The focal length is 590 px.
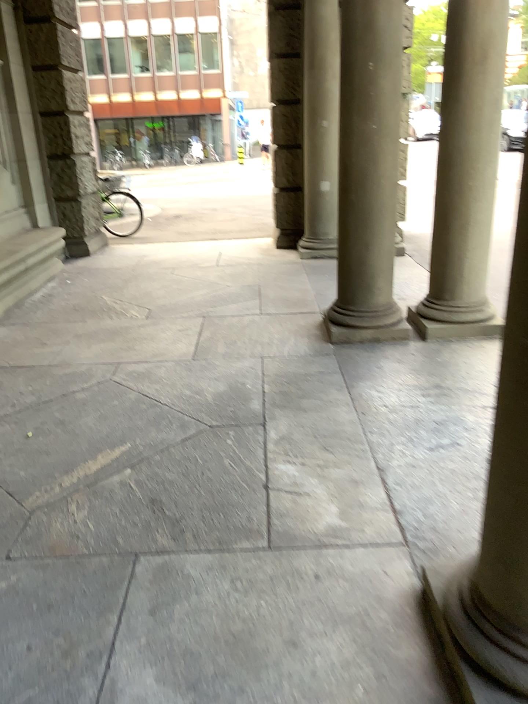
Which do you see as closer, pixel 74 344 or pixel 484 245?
pixel 484 245

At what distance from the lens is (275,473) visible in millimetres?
2664

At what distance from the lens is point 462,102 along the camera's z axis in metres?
3.80

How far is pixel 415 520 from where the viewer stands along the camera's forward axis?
2295 millimetres

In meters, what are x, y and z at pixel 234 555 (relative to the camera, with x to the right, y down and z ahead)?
(-0.11, 0.78, 2.15)

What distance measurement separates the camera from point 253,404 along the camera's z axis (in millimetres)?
3344

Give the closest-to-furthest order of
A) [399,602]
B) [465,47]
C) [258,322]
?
1. [399,602]
2. [465,47]
3. [258,322]

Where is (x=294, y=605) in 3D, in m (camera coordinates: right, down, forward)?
(0.10, 0.85, 1.91)

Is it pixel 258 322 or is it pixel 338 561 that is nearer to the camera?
pixel 338 561

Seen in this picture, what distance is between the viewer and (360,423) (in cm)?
308

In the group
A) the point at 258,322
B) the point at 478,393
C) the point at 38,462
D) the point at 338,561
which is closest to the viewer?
the point at 338,561

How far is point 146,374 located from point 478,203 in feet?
8.20

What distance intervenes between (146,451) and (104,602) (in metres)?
1.00

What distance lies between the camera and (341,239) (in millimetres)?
4203

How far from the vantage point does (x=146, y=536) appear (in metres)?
2.27

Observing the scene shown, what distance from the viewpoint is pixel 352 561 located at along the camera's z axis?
2.10 meters

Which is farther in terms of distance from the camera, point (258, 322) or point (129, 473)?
point (258, 322)

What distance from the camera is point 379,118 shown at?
3762 mm

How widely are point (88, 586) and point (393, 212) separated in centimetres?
307

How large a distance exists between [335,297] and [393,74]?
1534mm

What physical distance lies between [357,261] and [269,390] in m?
1.23

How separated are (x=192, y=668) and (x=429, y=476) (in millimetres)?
1332

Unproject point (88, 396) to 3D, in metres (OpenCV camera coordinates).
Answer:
(-1.05, 0.31, 3.51)
